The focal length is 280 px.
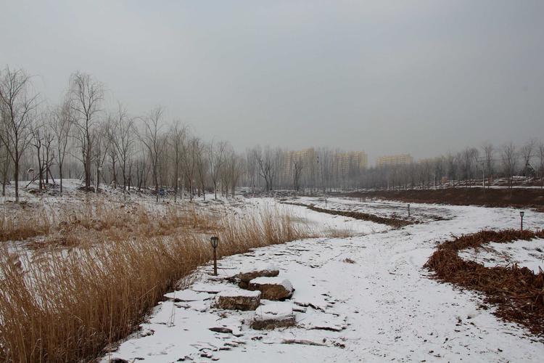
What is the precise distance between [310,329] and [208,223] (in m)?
4.34

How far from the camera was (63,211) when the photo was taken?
612 centimetres

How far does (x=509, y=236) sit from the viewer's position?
7.74 metres

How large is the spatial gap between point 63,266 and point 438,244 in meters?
8.67

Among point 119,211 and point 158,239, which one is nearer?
point 158,239

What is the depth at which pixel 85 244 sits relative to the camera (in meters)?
3.31

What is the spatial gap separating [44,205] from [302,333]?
6.87 meters

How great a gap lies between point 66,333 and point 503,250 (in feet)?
27.2

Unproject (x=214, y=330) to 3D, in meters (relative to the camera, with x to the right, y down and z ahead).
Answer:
(-0.56, 1.46, 2.72)

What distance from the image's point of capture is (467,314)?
2.88 m

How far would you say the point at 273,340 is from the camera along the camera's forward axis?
261 cm

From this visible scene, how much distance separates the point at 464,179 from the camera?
190ft

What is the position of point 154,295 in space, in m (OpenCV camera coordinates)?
(-1.44, 1.38, 3.39)

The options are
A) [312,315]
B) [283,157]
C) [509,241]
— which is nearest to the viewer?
[312,315]

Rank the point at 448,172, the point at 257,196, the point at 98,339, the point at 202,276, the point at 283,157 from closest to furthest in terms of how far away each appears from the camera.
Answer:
the point at 98,339 → the point at 202,276 → the point at 257,196 → the point at 448,172 → the point at 283,157

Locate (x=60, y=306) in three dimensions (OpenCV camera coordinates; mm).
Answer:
(-1866, 1098, 2455)

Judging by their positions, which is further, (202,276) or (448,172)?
(448,172)

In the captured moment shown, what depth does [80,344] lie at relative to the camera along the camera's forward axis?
7.65 ft

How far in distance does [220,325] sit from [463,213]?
70.4 feet

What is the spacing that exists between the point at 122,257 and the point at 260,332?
1.96 metres

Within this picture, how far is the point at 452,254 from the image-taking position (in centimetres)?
527

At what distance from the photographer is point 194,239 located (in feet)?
17.8

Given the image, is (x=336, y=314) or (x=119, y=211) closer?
(x=336, y=314)
